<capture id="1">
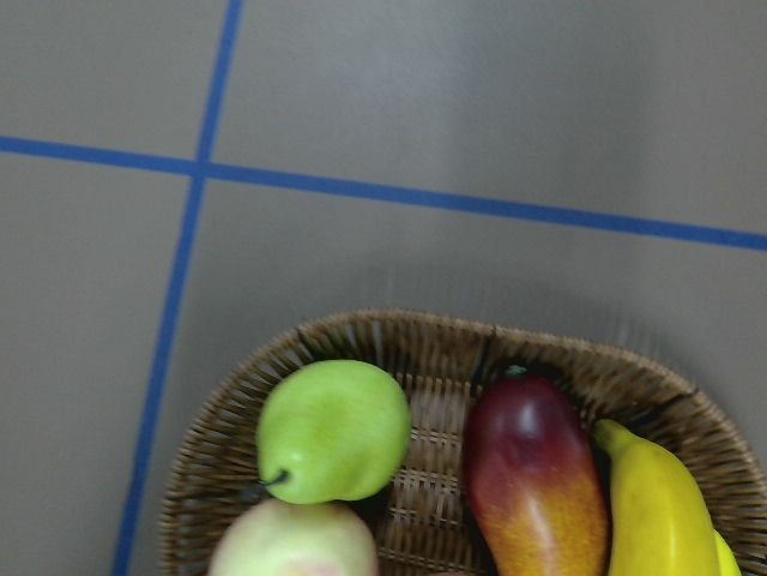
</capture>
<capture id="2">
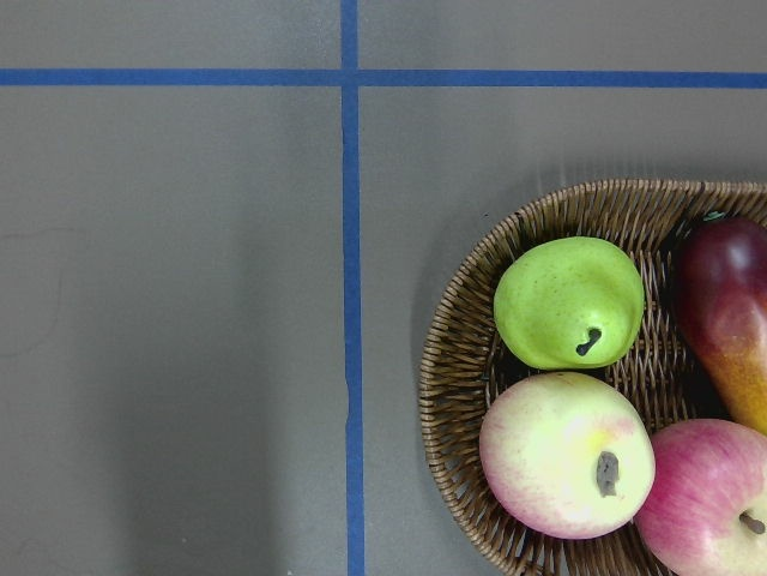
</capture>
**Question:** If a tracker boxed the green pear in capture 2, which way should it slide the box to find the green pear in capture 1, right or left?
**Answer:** Left.

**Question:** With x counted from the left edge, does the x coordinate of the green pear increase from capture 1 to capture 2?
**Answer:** Yes.

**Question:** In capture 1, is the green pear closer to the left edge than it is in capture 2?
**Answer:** Yes.

